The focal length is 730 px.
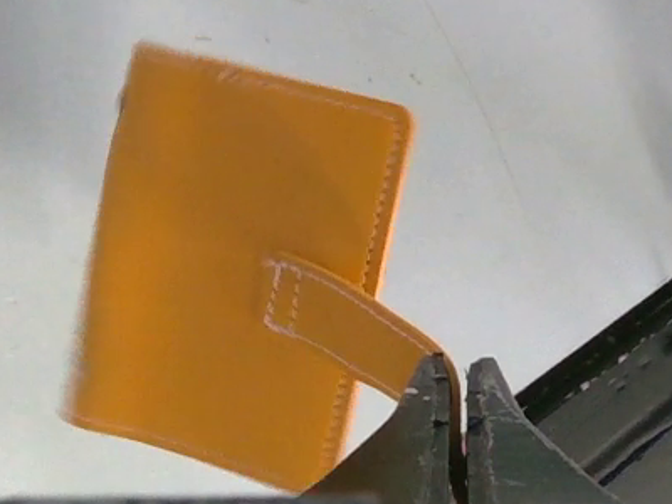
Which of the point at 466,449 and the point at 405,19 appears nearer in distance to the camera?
the point at 466,449

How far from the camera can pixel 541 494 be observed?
7.6 cm

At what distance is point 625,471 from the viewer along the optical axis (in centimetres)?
41.7

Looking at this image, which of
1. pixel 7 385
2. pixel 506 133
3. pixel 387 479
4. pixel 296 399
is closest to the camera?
pixel 387 479

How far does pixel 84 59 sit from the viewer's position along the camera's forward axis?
0.353 metres

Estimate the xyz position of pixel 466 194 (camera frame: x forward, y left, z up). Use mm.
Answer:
(404, -74, 33)

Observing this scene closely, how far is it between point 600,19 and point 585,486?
0.425m

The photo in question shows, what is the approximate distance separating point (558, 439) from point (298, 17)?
0.902 feet

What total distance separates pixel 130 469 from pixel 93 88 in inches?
6.82

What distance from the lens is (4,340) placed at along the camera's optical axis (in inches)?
13.24

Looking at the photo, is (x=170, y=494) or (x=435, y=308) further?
(x=435, y=308)

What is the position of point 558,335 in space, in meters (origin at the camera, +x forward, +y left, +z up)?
(0.416, -0.133, -0.050)

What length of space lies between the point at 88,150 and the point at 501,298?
223 millimetres

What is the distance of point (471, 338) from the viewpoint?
399mm

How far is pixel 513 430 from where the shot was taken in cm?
9.8

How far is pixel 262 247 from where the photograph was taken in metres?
0.212

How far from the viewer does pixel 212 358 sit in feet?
0.693

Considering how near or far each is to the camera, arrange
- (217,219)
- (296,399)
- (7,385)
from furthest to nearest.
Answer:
(7,385) → (217,219) → (296,399)

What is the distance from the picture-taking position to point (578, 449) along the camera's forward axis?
16.21 inches

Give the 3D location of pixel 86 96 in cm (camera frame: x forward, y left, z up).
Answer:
(35.3, 10.9, 6.9)

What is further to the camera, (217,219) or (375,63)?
(375,63)

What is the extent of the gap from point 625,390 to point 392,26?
0.257 metres

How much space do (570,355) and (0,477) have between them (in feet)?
0.968
